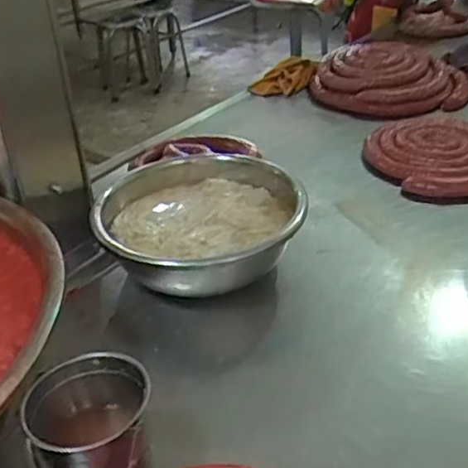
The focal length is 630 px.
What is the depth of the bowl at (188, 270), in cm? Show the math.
Edges: (89, 221), (305, 221)
True size: about 36.7 cm
Apparent size = 305 - 89 = 216 px
Depth = focal length * true size / apparent size = 630 * 36.7 / 216 = 107.0 cm
